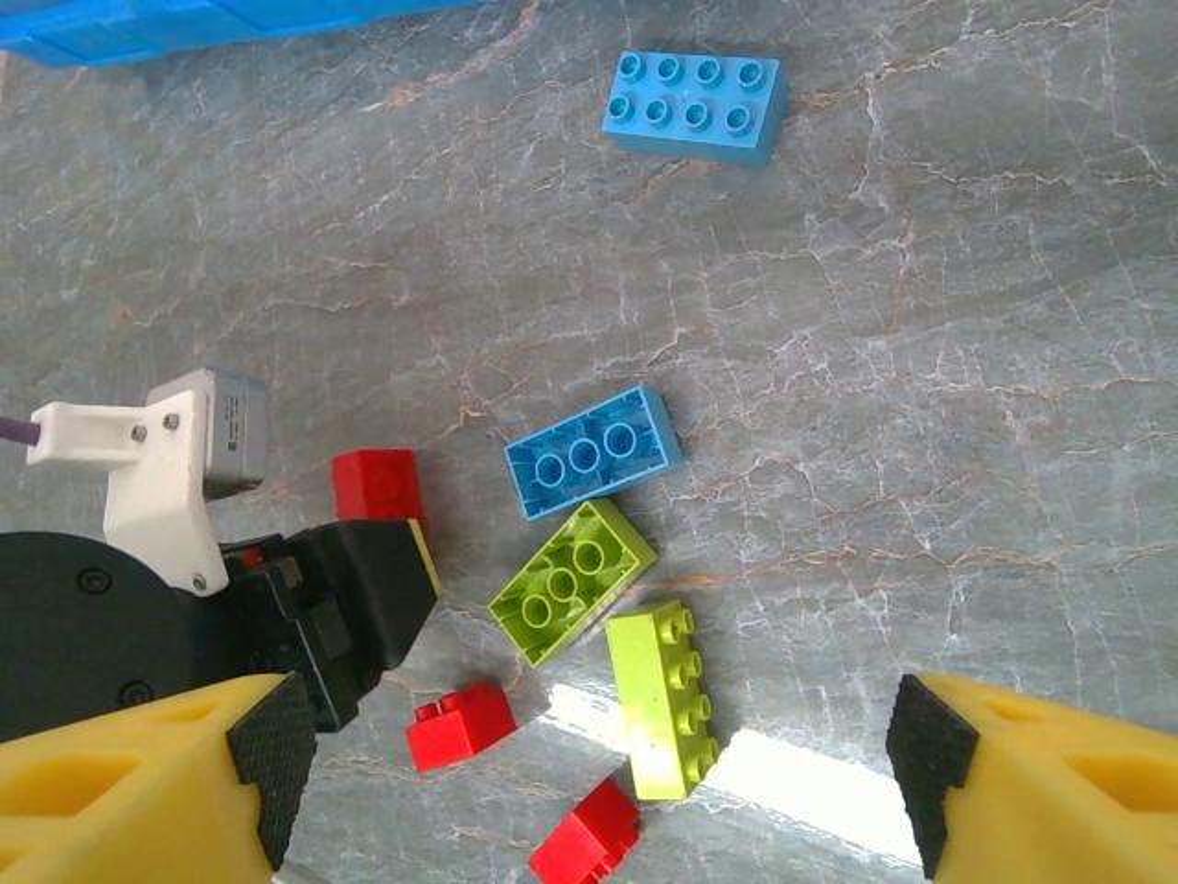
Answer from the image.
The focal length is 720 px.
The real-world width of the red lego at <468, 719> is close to 2.6 cm.
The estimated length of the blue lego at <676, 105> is 6.6 cm.
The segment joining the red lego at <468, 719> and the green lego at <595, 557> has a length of 8.4 cm.
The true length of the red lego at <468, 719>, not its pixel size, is 4.3 cm.
